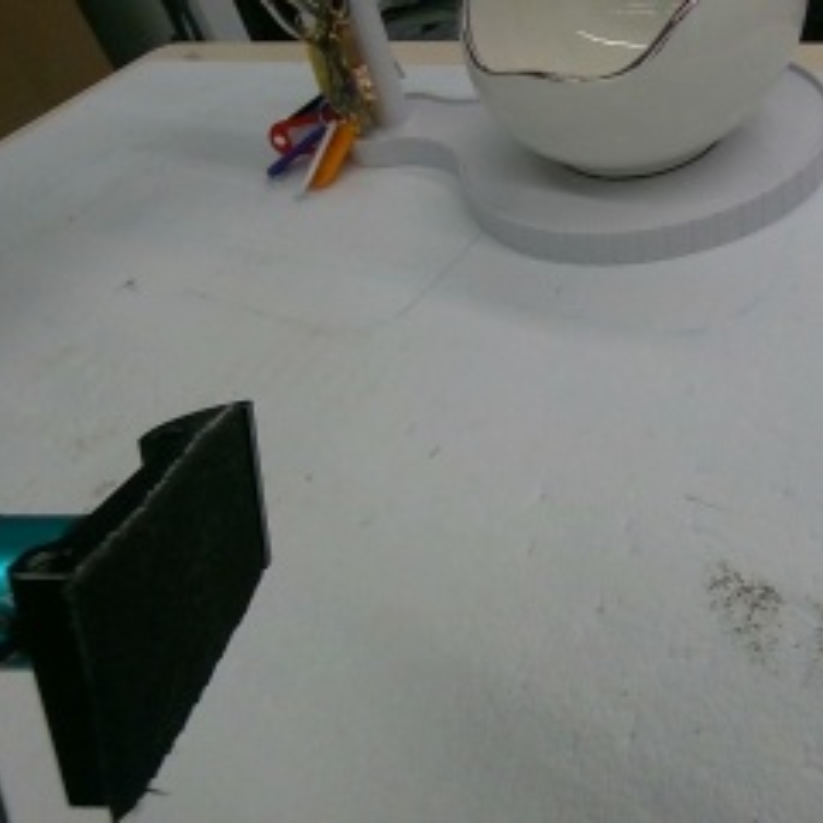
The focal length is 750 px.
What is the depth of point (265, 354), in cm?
30.8
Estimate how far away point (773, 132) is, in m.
0.32
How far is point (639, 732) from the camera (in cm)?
17.3
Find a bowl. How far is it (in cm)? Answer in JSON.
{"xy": [618, 80], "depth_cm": 25.6}
